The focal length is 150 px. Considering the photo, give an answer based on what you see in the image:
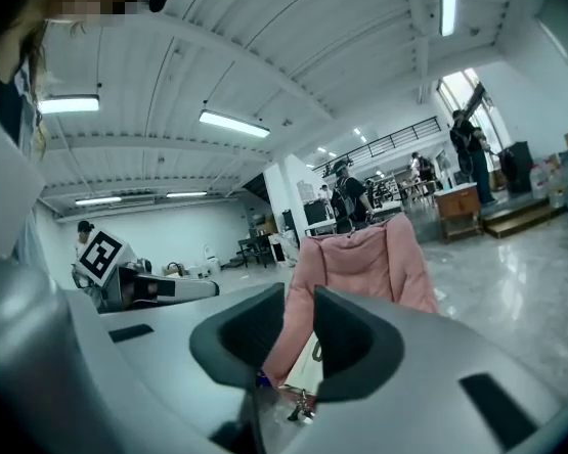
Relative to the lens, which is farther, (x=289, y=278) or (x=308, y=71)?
(x=289, y=278)

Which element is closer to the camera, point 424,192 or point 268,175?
point 424,192

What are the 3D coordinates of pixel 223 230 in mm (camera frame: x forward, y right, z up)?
(5047, -2014, -138)

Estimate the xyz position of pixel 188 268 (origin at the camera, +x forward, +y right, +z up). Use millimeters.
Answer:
(4308, -2866, -1280)

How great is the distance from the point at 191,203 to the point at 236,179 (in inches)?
65.06

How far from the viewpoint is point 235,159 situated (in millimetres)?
3264

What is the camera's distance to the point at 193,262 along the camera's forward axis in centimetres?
447.7

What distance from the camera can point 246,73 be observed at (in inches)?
52.76

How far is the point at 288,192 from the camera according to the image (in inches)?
142.43

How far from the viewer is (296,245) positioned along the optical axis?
3.565m

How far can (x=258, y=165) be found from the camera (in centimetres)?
408.7

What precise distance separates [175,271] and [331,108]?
4.273 metres

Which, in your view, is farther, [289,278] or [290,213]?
[290,213]

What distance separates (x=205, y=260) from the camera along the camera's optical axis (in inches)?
184.42

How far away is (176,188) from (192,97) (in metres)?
2.996

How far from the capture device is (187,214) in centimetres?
451.9

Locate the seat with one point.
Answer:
(363,261)

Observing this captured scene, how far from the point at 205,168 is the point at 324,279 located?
4004 mm
